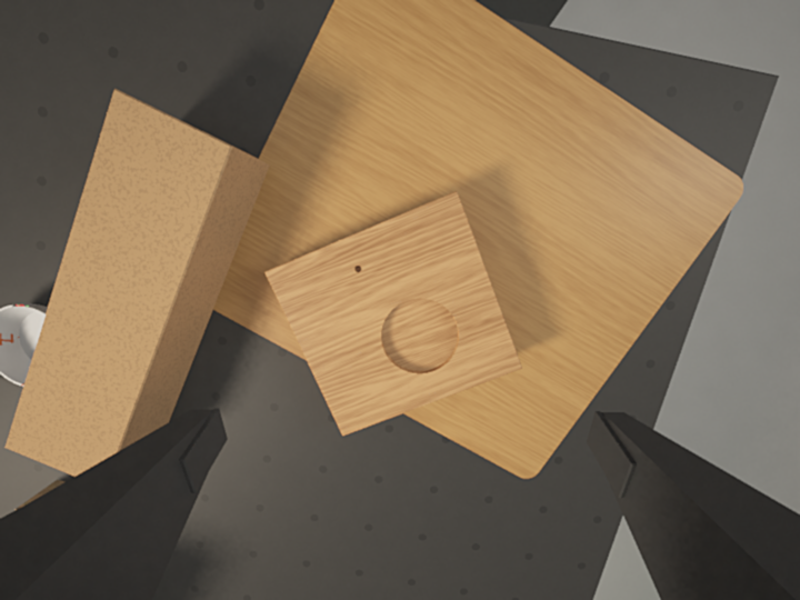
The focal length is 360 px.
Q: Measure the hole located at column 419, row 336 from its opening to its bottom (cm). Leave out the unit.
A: 0.5
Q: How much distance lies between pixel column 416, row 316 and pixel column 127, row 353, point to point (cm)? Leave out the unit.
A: 15.8
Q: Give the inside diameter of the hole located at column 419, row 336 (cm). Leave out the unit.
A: 4.7
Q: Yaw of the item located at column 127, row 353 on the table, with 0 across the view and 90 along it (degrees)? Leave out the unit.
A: 64
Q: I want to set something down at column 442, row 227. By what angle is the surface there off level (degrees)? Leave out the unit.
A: 0
